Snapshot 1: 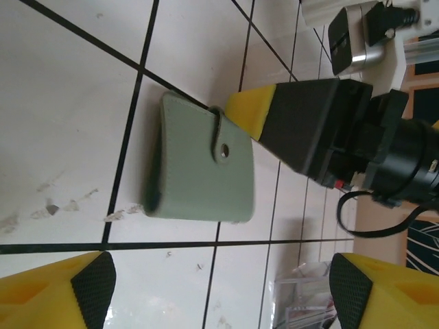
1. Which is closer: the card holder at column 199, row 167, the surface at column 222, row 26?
The card holder at column 199, row 167
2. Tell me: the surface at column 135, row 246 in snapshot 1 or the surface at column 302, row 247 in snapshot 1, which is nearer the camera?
The surface at column 135, row 246 in snapshot 1
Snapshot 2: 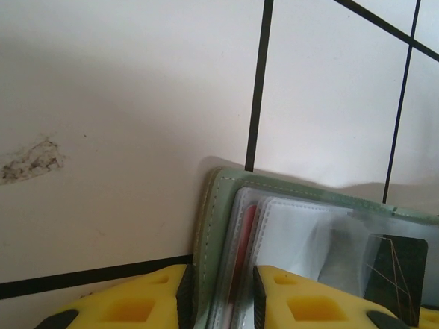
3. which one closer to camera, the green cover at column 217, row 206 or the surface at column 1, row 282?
The surface at column 1, row 282
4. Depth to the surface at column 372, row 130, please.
14.4 centimetres
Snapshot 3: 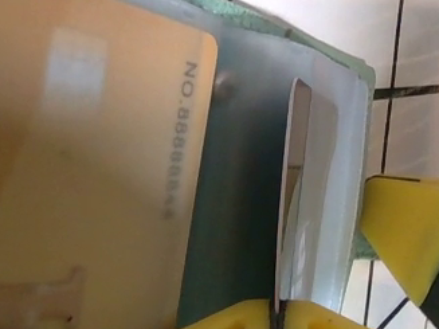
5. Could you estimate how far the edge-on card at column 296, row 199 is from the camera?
11.9 centimetres
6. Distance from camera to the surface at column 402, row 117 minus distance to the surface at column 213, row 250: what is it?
10.1 centimetres
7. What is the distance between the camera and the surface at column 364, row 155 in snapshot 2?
14.4 centimetres
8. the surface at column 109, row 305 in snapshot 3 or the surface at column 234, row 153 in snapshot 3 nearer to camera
The surface at column 109, row 305 in snapshot 3
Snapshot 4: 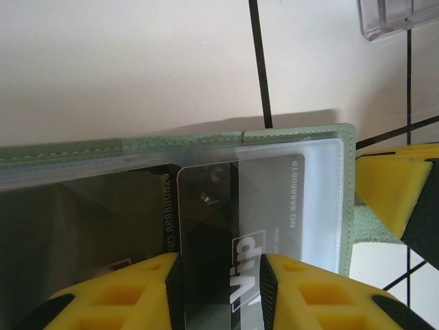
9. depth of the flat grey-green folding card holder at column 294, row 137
11.1 centimetres
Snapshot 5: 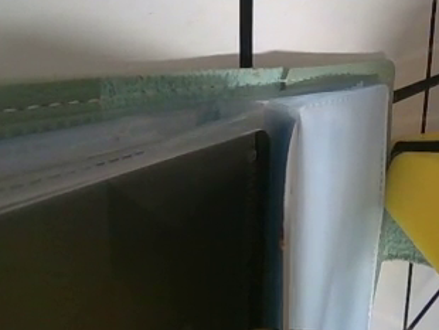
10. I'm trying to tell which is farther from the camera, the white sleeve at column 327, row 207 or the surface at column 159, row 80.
The white sleeve at column 327, row 207
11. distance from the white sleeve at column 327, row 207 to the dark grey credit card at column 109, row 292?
5.6 centimetres
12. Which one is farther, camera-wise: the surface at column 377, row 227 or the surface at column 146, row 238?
The surface at column 377, row 227
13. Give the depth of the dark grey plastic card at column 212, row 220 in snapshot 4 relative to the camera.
9.3 centimetres
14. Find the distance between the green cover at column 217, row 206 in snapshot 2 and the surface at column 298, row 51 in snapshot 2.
6.4 centimetres
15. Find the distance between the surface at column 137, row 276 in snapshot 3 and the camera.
8.1 centimetres
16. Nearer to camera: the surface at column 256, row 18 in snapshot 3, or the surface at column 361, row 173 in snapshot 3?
The surface at column 256, row 18 in snapshot 3
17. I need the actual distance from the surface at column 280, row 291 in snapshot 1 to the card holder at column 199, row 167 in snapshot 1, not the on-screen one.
21.8 centimetres
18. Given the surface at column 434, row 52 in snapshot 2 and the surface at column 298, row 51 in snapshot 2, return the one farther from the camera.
The surface at column 434, row 52 in snapshot 2
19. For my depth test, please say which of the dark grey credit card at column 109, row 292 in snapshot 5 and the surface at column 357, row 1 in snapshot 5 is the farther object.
The surface at column 357, row 1 in snapshot 5
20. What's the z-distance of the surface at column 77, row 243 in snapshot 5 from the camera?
7.4 centimetres
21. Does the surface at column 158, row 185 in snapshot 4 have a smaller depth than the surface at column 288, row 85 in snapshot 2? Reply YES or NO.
YES
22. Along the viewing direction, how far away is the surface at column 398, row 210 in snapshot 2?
16.0 centimetres
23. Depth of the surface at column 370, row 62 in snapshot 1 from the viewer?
19.0 centimetres
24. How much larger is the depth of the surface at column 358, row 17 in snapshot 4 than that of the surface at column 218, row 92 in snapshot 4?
2.6 centimetres
